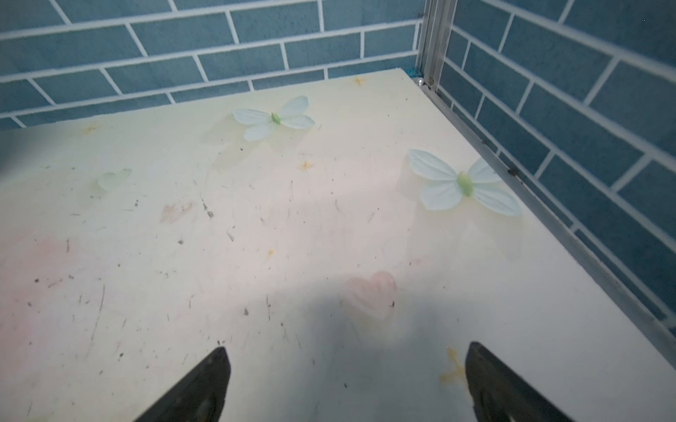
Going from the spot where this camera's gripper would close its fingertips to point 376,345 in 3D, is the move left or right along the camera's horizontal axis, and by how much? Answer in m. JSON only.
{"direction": "right", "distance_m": 0.021}

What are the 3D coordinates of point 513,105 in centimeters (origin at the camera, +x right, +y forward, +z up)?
(20.6, 28.9, 13.1)

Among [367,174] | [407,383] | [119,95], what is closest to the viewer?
[407,383]

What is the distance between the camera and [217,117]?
32.9 centimetres

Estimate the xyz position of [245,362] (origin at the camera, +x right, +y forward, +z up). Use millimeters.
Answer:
(-62, 149, -83)

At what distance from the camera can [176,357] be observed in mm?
152

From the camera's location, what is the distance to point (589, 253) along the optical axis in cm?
23.4

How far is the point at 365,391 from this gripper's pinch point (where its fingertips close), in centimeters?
6.2

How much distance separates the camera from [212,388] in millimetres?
82

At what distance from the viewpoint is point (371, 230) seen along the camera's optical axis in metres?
0.205

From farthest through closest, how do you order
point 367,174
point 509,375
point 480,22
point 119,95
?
point 119,95 → point 480,22 → point 367,174 → point 509,375

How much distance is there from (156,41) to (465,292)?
0.472 metres

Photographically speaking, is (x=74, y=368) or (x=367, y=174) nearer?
(x=74, y=368)

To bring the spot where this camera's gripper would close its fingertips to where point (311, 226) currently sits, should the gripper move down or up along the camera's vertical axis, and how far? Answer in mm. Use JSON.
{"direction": "up", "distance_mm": 45}

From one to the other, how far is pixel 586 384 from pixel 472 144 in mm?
215

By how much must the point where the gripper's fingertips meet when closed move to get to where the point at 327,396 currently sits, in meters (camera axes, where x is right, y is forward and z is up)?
(-0.009, 0.043, -0.044)

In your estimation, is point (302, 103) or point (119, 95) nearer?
point (302, 103)

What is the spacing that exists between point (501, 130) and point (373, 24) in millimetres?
247

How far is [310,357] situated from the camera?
0.149 meters

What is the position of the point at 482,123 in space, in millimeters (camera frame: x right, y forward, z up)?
(200, 345, 132)

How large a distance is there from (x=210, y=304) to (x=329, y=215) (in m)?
0.113

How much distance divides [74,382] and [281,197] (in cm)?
17.8

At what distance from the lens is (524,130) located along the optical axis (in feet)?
0.925

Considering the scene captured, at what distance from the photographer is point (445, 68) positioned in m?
0.402

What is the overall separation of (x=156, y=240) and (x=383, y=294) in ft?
0.654

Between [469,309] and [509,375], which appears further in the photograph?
[469,309]

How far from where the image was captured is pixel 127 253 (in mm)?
202
